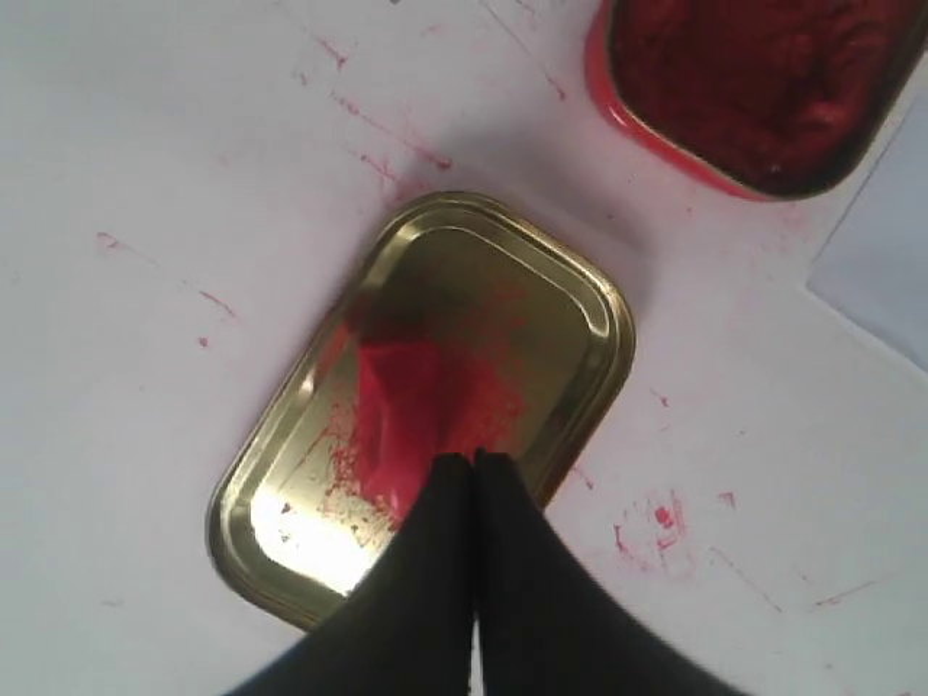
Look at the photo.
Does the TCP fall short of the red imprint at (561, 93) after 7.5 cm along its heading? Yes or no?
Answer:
Yes.
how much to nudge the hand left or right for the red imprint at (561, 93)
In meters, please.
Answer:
right 0.027
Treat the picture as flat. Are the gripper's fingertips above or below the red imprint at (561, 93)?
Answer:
Below.
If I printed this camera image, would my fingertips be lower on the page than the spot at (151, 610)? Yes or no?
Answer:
No.
